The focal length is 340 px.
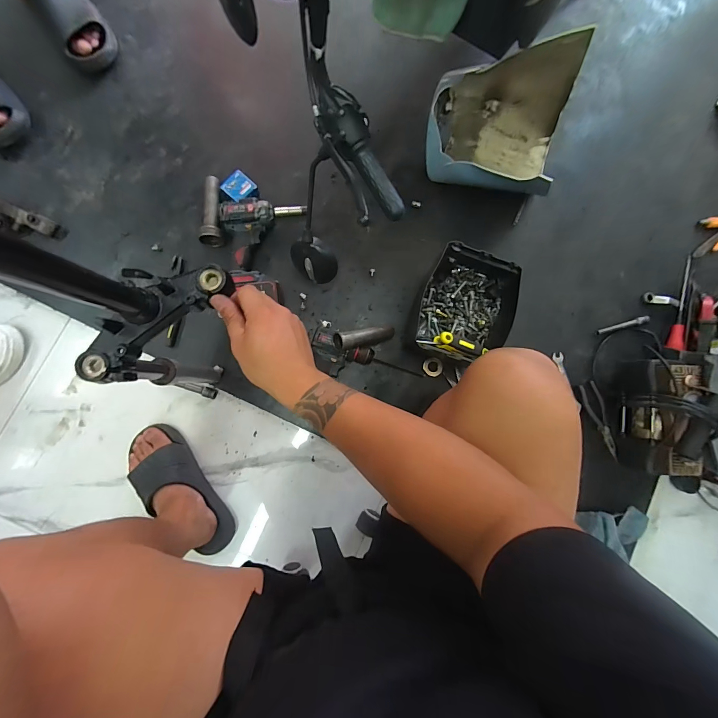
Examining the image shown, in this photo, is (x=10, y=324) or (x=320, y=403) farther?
(x=10, y=324)

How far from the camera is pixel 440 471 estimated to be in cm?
28.4

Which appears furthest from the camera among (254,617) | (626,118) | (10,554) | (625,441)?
(626,118)

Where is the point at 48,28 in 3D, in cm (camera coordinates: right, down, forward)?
(-70.8, -75.4, 76.7)

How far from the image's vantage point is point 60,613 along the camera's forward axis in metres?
0.250

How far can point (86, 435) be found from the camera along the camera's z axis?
0.728m

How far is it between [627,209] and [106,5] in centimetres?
136.6

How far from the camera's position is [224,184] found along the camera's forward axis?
763 millimetres

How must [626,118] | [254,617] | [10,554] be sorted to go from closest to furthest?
[10,554], [254,617], [626,118]

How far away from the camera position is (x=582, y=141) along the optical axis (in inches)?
33.63

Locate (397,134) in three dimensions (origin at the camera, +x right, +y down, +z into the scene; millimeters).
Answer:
(93, -544, 814)

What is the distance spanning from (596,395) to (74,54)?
56.61 inches

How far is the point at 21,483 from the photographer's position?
27.82 inches

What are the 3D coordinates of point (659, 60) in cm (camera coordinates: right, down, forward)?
(79.8, -79.2, 89.1)

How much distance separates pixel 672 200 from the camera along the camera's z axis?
851 millimetres

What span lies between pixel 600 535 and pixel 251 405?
82.3 centimetres

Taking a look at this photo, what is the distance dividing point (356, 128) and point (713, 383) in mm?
861

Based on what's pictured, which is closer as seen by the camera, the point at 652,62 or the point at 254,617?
the point at 254,617

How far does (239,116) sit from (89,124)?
1.141ft

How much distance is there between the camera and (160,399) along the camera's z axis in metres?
0.745

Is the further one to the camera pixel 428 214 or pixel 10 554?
pixel 428 214

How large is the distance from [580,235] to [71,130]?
1.242m

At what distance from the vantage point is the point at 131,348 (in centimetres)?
37.9
